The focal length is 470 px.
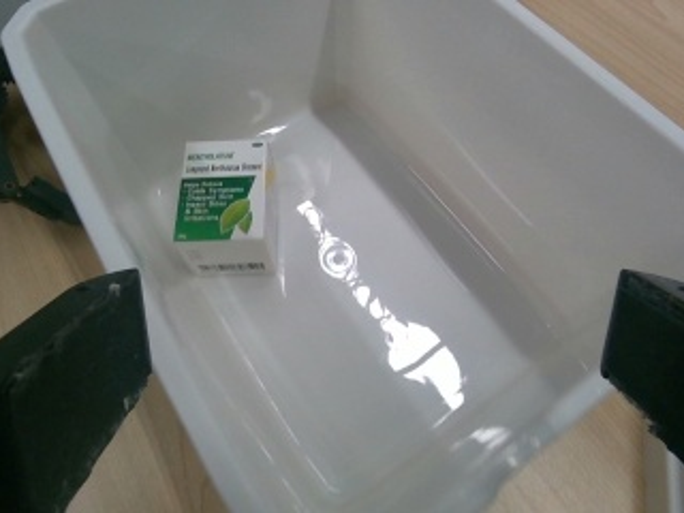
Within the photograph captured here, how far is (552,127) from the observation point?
0.689ft

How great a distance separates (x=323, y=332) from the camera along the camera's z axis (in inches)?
10.20

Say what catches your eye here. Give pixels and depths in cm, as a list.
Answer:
- small white-and-green box (225, 208): 23.6 cm

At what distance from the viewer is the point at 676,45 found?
14.04 inches

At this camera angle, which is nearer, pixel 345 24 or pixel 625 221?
pixel 625 221

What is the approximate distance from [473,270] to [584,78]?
4.67 inches

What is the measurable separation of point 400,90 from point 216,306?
169 mm

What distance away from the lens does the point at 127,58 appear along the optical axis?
22.5 cm

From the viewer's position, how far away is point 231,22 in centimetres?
24.3

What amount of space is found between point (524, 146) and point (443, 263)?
8.1 centimetres

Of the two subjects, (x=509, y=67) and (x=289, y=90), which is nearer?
(x=509, y=67)

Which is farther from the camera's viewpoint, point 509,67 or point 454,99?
point 454,99

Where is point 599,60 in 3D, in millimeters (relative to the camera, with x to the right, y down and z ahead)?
(193, -147, 350)

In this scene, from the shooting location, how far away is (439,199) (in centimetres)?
29.1

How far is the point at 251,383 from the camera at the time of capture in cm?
24.6

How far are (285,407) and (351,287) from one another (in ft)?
0.248

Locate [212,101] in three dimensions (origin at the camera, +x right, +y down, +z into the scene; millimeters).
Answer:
(-76, -91, 271)

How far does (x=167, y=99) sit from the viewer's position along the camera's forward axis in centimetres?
25.4
